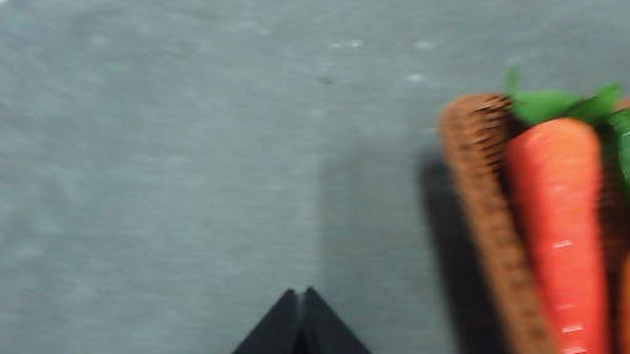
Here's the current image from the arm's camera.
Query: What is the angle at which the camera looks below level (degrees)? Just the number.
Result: 36
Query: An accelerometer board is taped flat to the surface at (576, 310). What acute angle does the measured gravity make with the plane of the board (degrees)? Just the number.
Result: 66
